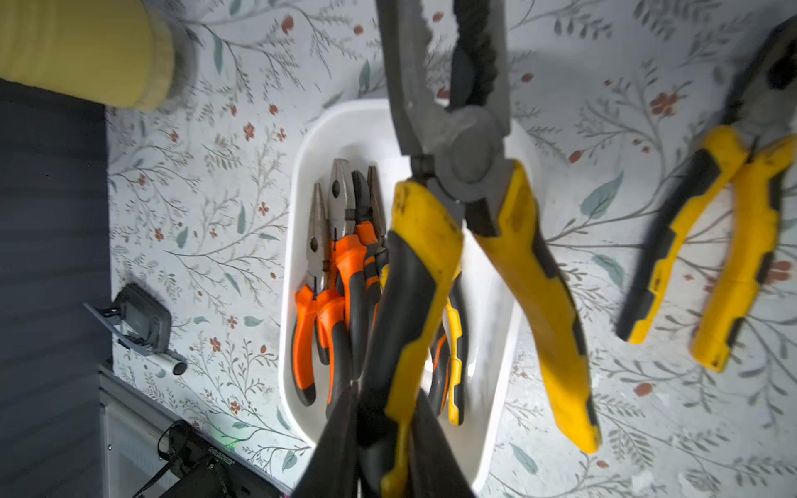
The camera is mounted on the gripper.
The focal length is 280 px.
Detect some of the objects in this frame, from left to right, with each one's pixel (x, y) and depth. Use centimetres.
1. orange and black pliers: [316, 291], 21.4 cm
2. orange and black pliers: [348, 254], 20.9 cm
3. white plastic tray: [361, 133], 21.5 cm
4. orange and black pliers: [365, 230], 22.5 cm

